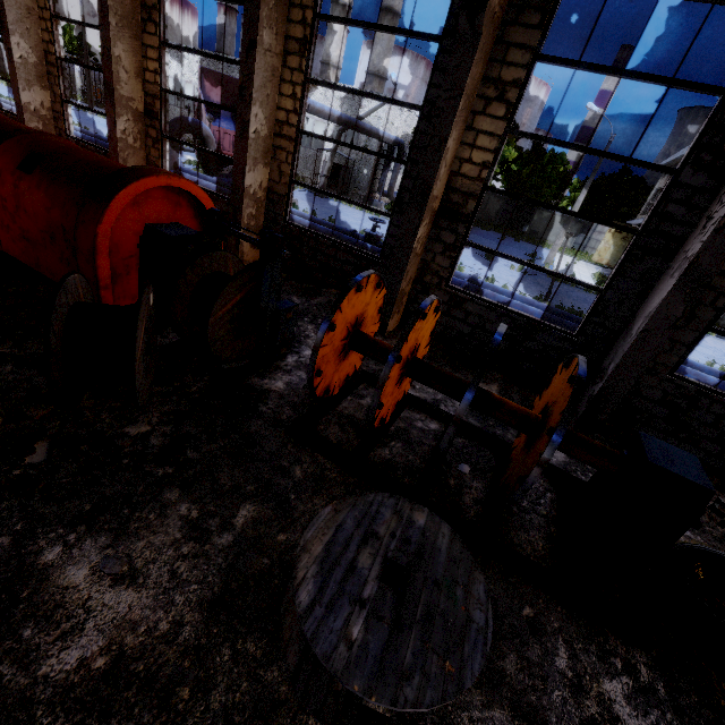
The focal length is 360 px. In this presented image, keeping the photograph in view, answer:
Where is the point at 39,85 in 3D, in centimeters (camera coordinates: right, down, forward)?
(-1004, -860, 1125)

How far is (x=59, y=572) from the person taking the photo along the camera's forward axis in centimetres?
293

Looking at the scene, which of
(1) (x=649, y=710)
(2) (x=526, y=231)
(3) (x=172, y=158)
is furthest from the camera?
(2) (x=526, y=231)

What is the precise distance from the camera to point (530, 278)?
2169 cm

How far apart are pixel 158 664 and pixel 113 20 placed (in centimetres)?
1282

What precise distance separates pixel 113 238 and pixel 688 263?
8.88m

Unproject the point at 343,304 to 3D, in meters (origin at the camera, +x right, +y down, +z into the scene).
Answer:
(-0.23, -0.71, 4.38)

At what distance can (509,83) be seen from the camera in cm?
631

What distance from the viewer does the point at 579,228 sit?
134ft

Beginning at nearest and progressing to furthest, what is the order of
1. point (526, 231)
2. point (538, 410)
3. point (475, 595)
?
point (475, 595), point (538, 410), point (526, 231)

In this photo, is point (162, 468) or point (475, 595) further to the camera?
point (162, 468)

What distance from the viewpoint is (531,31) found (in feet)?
19.5

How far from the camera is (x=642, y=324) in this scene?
6074 millimetres

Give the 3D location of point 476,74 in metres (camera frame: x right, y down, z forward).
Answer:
(1.93, -4.88, 6.14)

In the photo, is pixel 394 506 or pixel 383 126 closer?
pixel 394 506

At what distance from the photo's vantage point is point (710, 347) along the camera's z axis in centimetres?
1822

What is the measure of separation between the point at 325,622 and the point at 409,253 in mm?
6402

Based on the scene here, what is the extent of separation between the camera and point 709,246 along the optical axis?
17.4ft

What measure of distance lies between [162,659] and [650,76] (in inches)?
364

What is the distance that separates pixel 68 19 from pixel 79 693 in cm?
1556

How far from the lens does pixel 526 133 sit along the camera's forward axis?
21.2 feet

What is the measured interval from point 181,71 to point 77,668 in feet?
159

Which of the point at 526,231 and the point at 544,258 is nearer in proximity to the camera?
the point at 544,258
